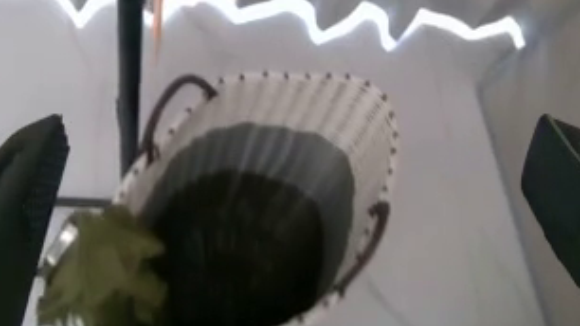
- the spot at pixel (410, 129) range from camera (meters): 1.47
- the spot at pixel (344, 148) depth from viewpoint (meters): 1.05
- less depth (the spot at pixel (186, 224) vs the spot at pixel (571, 2)): spot at pixel (186, 224)
- the spot at pixel (86, 143)–the spot at pixel (344, 148) distance (meters): 0.56
- camera depth of the spot at pixel (86, 55) (meters): 1.35
- the spot at pixel (31, 33) camera distance (meters): 1.33
- true distance the spot at pixel (86, 55) to the spot at pixel (410, 129) (meters): 0.77
